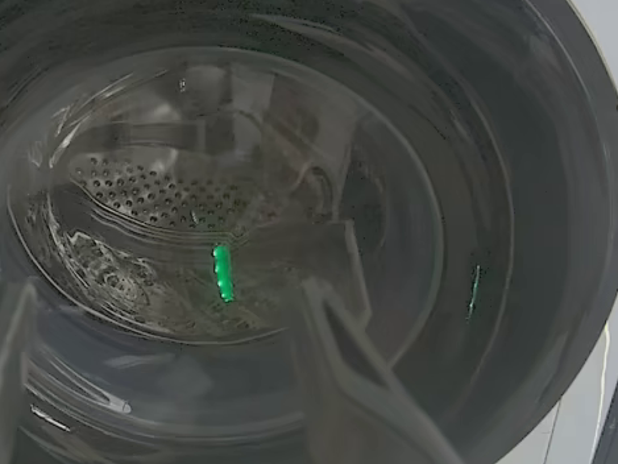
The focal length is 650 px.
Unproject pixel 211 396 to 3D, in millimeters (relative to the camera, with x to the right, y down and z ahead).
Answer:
(-75, 129, 502)

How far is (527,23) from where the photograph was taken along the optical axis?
0.326m

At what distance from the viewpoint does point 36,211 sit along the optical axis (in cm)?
42.3

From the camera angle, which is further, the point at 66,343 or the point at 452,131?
the point at 66,343

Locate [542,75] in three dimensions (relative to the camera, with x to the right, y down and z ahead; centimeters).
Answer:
(10.9, -7.5, 34.0)

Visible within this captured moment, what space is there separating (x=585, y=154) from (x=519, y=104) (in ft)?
0.145

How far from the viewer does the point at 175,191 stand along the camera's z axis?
441 mm

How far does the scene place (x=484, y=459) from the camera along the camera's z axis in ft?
1.535

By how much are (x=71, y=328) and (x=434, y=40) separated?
0.323m

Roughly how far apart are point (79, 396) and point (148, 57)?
0.267m

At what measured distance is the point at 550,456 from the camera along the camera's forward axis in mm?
568

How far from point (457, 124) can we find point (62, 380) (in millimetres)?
323

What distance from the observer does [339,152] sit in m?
0.403

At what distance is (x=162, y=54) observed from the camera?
13.22 inches

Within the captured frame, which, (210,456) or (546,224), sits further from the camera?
(210,456)

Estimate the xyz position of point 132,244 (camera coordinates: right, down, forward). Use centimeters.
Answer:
(-12.8, 0.8, 46.1)

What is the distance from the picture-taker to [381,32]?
1.076 ft

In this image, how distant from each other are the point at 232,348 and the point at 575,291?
239 millimetres

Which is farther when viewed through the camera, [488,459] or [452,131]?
[488,459]

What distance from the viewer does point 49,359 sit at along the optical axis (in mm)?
452

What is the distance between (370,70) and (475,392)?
22.7 centimetres
